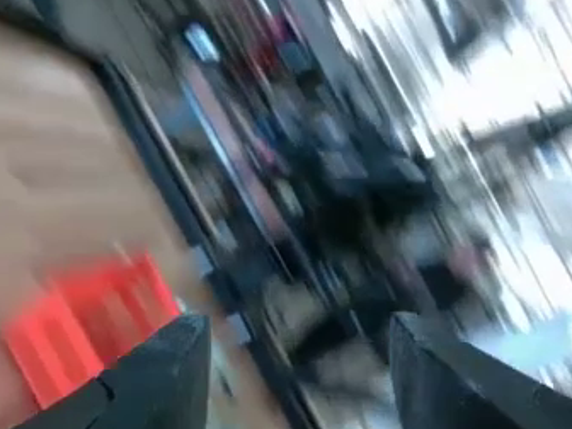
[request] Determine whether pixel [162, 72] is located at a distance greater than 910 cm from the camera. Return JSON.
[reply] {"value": false}
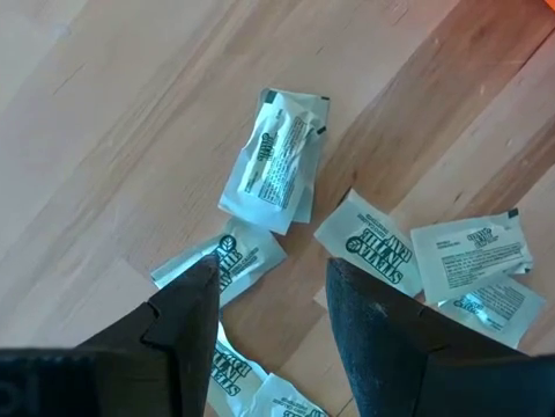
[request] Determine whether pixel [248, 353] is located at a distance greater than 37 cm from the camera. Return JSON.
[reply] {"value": false}
